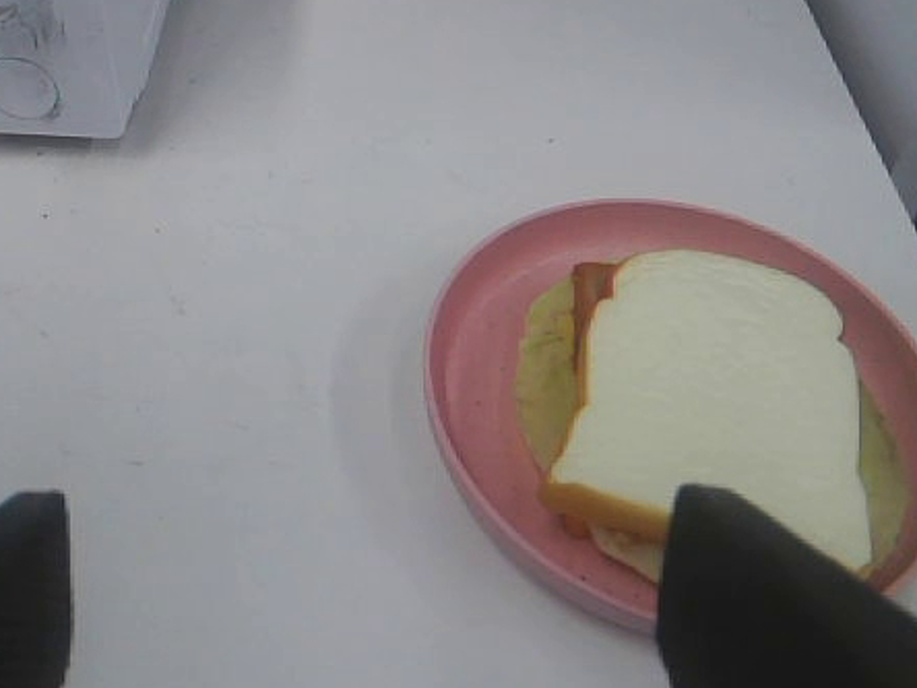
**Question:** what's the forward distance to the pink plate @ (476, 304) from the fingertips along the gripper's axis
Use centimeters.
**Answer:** The pink plate @ (476, 304) is 32 cm ahead.

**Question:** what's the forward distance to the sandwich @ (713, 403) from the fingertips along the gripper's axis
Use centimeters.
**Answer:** The sandwich @ (713, 403) is 24 cm ahead.

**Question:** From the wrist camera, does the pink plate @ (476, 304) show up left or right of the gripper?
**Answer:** Right, no doubt.

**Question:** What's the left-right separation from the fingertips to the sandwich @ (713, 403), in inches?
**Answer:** Something like 5 in to the right.

